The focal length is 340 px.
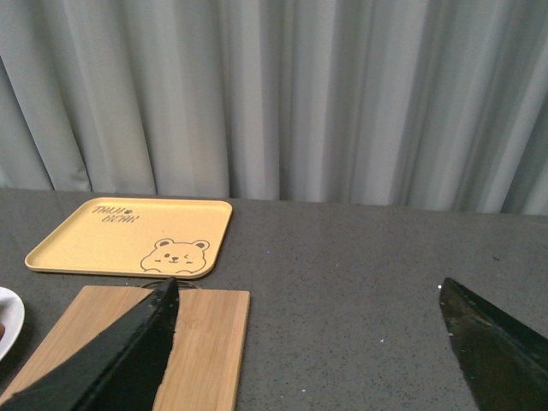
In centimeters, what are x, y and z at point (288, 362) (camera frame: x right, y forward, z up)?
(1.6, 39.5, -17.8)

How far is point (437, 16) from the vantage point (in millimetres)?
562

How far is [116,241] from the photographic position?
0.610 m

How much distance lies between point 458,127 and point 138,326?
2.270 feet

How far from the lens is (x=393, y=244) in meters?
0.596

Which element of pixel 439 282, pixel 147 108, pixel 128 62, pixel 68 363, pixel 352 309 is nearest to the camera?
pixel 68 363

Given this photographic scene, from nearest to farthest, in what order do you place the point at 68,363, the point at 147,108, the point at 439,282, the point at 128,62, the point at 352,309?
the point at 68,363 → the point at 352,309 → the point at 439,282 → the point at 128,62 → the point at 147,108

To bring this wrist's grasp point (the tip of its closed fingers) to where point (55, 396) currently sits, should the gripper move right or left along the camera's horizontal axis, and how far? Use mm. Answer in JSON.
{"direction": "left", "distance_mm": 46}

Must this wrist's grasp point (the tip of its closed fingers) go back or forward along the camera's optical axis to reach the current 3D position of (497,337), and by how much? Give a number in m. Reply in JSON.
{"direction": "back", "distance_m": 0.024}

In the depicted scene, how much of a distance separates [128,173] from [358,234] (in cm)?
49.2

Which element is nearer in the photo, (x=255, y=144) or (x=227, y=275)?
(x=227, y=275)

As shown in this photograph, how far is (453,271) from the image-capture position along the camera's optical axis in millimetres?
533

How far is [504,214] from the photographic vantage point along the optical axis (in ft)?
2.246

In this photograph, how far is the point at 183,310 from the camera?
0.444 meters

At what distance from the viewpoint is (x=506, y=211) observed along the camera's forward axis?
2.372 ft

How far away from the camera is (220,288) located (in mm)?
504

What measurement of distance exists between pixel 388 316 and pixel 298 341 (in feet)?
0.423

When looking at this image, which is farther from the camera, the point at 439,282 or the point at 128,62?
the point at 128,62

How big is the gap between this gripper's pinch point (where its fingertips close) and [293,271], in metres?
0.441

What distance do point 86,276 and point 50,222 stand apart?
0.220 m

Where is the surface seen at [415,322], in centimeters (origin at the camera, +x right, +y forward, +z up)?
(18.6, 44.7, -14.9)

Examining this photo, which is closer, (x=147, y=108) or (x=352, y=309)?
(x=352, y=309)

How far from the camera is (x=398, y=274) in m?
0.528

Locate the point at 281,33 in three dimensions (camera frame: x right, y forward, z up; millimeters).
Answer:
(12, 603, 313)

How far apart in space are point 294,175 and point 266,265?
262 mm

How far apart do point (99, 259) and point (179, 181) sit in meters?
0.245

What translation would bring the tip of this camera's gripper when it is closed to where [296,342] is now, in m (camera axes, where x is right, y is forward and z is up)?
(0.019, 0.318, -0.142)
